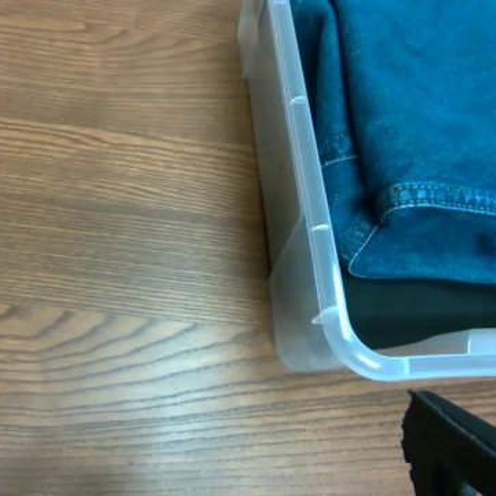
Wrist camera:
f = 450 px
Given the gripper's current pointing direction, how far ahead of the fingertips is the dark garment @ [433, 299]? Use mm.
158 mm from the fingertips.

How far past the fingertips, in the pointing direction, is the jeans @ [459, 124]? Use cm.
About 19.1 cm.

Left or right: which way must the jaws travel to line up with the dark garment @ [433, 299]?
The answer is right.

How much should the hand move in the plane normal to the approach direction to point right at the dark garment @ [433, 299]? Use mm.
Move the gripper 150 mm right and 74 mm down.

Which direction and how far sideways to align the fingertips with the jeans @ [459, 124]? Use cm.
About 15.8 cm right.

